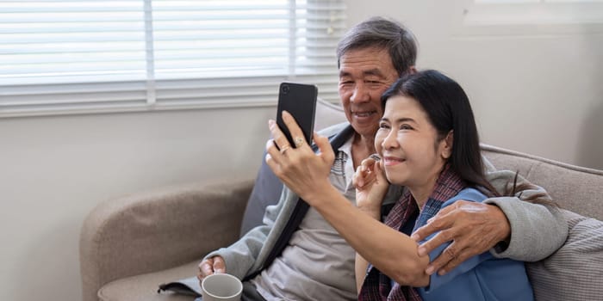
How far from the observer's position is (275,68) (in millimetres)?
2422

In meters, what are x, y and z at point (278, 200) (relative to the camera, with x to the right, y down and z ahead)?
(-0.07, 0.15, 1.98)

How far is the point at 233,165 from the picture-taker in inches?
95.7

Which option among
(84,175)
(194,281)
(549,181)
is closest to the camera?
(549,181)

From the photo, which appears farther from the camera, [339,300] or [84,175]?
[84,175]

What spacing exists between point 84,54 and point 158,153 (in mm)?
406

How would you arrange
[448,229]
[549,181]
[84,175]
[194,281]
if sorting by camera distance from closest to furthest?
[448,229]
[549,181]
[194,281]
[84,175]

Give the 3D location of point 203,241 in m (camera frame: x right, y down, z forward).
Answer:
(-0.31, 0.29, 2.17)

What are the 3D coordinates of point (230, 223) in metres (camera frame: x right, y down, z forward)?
(-0.23, 0.24, 2.22)

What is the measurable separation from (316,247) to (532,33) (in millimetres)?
1480

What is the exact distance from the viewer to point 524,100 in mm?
2734

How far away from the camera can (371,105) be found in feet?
5.50

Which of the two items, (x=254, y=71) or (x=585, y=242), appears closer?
(x=585, y=242)

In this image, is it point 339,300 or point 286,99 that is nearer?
point 286,99

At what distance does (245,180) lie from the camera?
7.38 feet

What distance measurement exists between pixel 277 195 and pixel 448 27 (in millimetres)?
1028

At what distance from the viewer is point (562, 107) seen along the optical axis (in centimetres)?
281

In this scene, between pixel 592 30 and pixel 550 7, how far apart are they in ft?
0.69

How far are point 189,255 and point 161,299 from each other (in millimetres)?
310

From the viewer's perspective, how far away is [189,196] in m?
2.11

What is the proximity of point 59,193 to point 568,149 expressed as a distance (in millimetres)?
2033

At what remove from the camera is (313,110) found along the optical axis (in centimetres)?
129

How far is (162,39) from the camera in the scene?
7.31 feet
